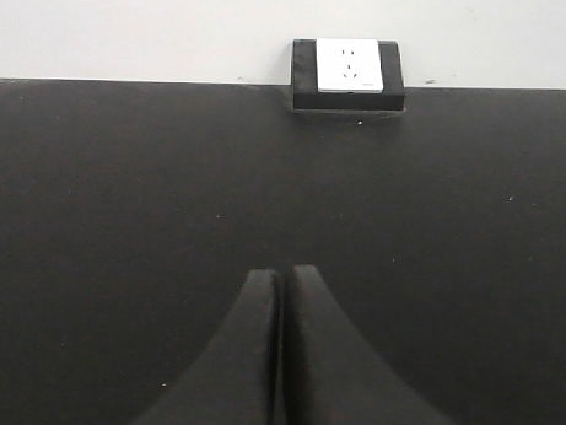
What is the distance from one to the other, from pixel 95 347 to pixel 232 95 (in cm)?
46.8

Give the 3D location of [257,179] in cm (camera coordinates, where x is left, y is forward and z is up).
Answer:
(2.7, 62.4, 3.4)

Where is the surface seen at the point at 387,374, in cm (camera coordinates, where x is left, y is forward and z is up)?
(-1.3, 8.0, -2.1)

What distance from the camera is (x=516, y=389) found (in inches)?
15.96

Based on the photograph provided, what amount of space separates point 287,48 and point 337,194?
0.311 m

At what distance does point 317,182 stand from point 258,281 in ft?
1.652

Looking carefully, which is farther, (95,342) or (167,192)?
(167,192)

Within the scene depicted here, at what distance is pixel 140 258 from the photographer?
0.505 m

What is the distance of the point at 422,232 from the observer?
55.2cm

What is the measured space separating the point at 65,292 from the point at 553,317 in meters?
0.367

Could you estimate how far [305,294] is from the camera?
0.348 feet

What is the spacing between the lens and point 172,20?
2.632ft

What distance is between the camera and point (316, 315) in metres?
0.097

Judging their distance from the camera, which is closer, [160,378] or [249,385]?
[249,385]

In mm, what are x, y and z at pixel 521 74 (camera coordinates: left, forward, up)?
(-342, 860, 199)

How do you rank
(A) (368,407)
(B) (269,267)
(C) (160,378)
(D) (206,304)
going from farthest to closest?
(B) (269,267)
(D) (206,304)
(C) (160,378)
(A) (368,407)

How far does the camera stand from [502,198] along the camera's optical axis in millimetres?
609

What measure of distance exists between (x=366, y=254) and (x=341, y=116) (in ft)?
0.957

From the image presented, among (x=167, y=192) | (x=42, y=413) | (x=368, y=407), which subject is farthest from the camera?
(x=167, y=192)

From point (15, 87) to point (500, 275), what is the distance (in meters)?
0.657

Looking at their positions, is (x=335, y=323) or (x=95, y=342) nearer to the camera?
(x=335, y=323)

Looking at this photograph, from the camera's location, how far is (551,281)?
19.72 inches

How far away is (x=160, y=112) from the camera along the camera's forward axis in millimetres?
758
